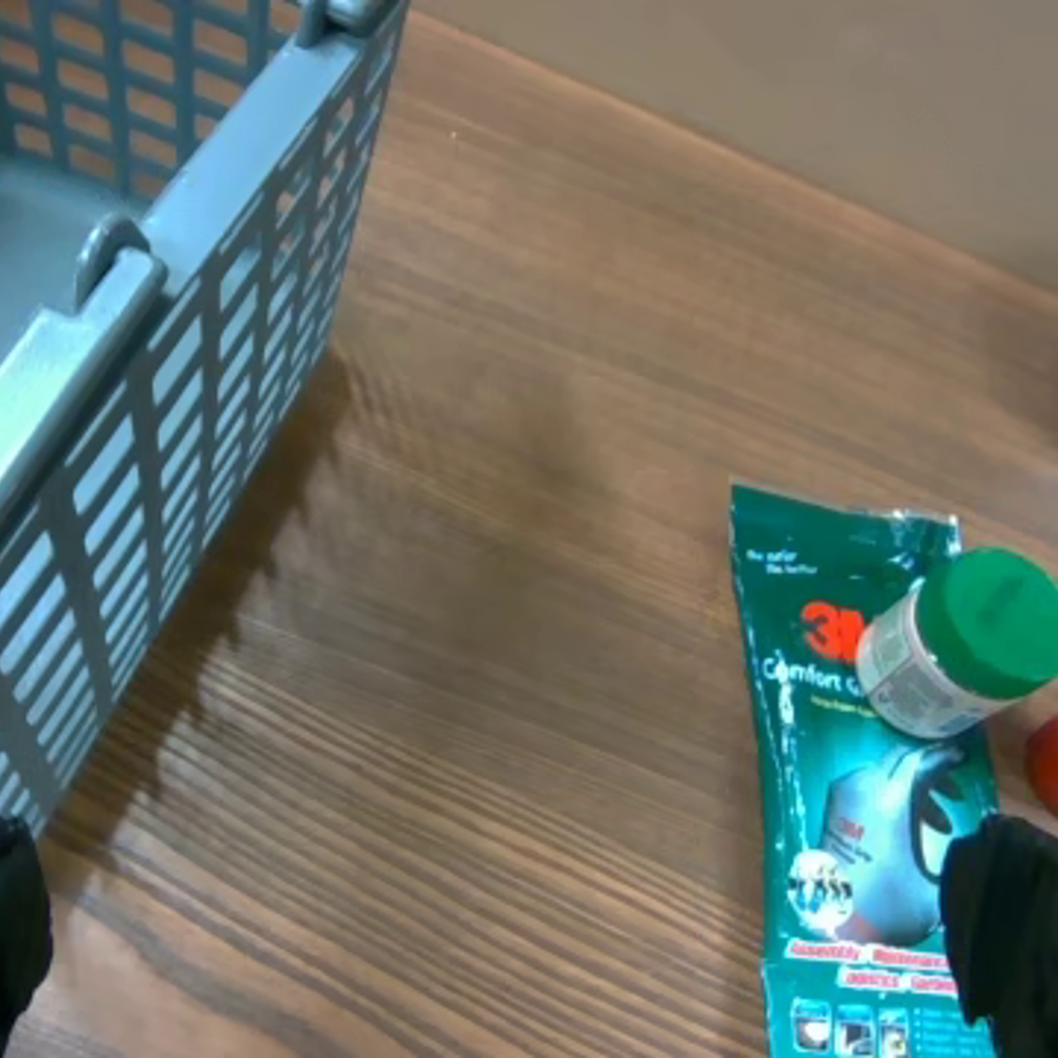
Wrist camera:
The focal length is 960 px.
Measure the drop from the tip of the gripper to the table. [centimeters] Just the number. 32.3
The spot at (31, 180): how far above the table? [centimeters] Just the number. 2.1
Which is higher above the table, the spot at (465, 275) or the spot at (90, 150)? spot at (90, 150)
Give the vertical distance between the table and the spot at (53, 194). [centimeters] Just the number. 1.9
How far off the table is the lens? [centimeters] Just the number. 42.1
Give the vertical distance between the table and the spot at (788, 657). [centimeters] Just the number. 1.5
